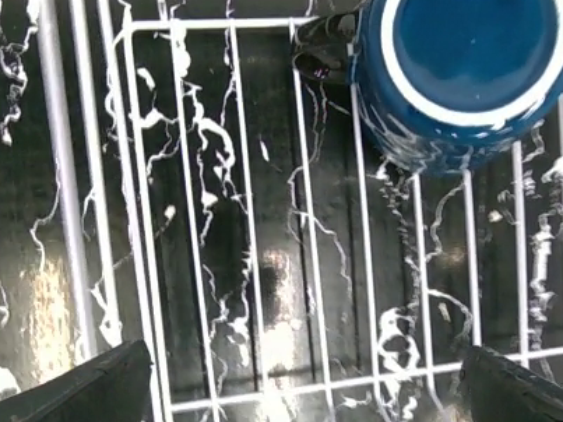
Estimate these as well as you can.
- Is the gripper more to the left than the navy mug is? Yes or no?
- yes
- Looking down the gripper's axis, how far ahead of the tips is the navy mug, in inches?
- 4.8 inches
